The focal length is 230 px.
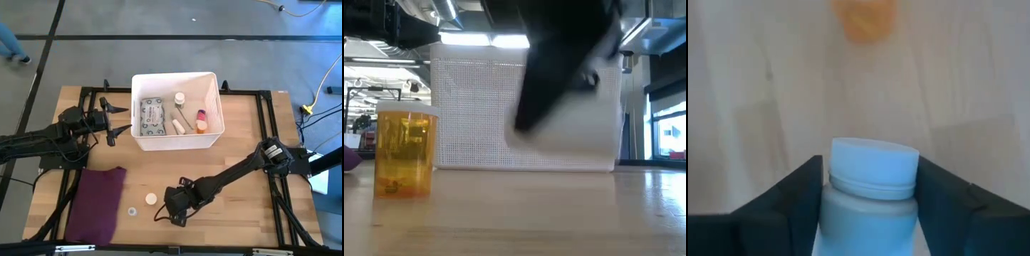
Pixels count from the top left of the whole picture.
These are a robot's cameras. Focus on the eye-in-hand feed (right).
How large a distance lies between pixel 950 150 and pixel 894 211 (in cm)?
7.4

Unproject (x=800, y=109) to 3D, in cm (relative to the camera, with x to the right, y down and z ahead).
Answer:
(-3.9, -1.3, 15.1)

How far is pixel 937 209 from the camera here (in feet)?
0.25

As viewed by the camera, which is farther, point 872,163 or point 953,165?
point 953,165

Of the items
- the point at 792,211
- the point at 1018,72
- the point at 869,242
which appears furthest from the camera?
the point at 1018,72

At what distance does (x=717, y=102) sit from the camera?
15.9 cm

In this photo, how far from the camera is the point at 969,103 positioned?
139 mm

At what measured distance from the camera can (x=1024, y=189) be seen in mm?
136

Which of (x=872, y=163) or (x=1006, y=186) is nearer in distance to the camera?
(x=872, y=163)

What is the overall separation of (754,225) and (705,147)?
0.15m

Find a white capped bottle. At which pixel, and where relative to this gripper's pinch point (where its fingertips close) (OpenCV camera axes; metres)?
(870, 206), offset (0.001, 0.009, -0.028)

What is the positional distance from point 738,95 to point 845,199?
0.391 feet

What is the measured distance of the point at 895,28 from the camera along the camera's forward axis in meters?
0.14

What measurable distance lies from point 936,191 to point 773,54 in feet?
0.44

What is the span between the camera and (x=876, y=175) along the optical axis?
0.08m

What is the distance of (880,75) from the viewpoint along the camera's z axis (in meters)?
0.14

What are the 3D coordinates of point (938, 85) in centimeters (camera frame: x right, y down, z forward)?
(4.7, -2.5, 14.2)

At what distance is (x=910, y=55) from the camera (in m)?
0.14
